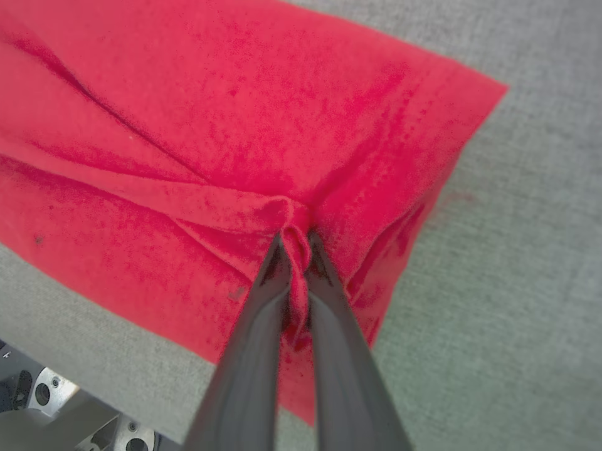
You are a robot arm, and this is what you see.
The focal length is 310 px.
measured depth of the surface at x=578, y=402 (mm): 95
viewer distance to the surface at x=458, y=143 (mm): 91
distance camera to the surface at x=190, y=237 (mm): 111
the surface at x=190, y=237 → the surface at x=399, y=179 length (mm): 75
